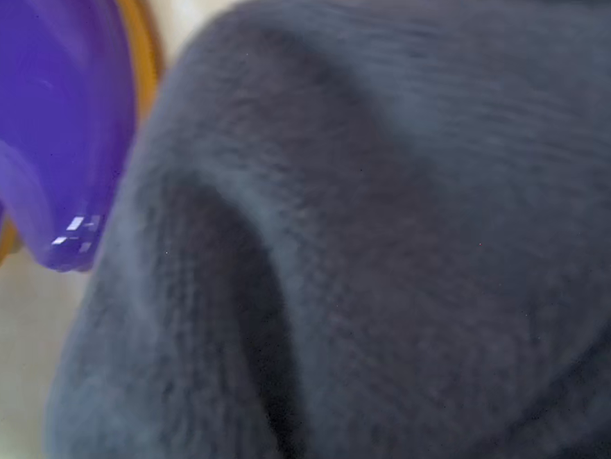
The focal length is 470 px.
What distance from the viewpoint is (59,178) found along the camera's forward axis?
0.200 m

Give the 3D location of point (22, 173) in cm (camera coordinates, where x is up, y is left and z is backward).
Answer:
(2.4, 12.5, -20.0)

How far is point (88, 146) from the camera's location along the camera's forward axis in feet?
0.649

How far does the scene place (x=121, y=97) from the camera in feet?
0.650

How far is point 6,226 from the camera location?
10.59 inches

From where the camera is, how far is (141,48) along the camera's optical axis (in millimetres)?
201

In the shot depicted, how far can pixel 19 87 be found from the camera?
0.620 ft

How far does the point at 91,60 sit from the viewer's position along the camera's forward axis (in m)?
0.195

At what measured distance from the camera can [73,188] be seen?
20.1 centimetres

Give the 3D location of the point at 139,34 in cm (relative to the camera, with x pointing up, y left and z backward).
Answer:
(8.4, 7.7, -20.2)

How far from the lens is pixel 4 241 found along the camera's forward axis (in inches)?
10.83
